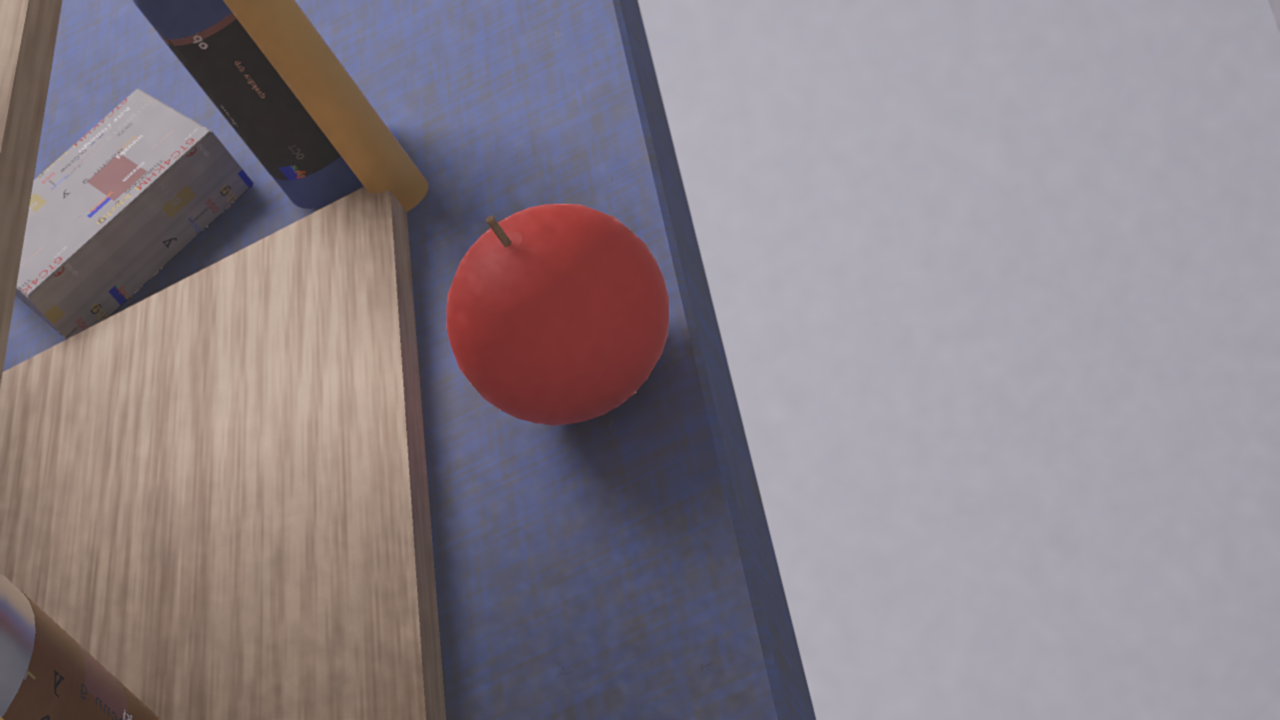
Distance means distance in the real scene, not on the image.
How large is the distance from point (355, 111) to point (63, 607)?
0.190 meters

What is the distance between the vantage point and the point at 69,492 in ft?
2.275

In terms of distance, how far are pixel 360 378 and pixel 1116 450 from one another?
117.9 cm

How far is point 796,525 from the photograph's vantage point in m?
1.846

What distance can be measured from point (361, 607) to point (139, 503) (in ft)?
0.396

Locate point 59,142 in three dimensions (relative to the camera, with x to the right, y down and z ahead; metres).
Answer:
(-0.250, -0.094, 0.902)

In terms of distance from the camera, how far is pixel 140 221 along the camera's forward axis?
776 mm

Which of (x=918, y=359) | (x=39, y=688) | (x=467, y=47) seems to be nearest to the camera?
(x=39, y=688)

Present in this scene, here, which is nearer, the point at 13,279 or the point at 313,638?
the point at 13,279

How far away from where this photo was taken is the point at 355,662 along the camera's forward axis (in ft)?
1.873

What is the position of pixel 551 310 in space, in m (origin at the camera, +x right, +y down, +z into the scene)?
(-0.024, -0.013, 0.571)

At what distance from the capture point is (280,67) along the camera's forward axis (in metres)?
0.694

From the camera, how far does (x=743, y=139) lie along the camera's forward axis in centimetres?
227.2

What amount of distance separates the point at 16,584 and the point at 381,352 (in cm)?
14.0

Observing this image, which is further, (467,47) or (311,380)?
(467,47)

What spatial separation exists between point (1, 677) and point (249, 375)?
22.5 cm

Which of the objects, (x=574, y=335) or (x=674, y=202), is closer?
(x=574, y=335)

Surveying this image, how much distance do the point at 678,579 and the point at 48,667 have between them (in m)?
0.161

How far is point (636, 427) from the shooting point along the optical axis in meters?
0.600

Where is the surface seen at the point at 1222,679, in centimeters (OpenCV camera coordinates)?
(42.8, 23.5, 153.9)

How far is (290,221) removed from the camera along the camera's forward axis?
2.517 feet

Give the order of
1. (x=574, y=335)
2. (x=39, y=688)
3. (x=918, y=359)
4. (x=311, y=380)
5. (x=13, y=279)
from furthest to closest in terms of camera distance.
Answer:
(x=918, y=359)
(x=311, y=380)
(x=574, y=335)
(x=39, y=688)
(x=13, y=279)

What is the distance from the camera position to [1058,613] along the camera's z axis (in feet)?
5.410
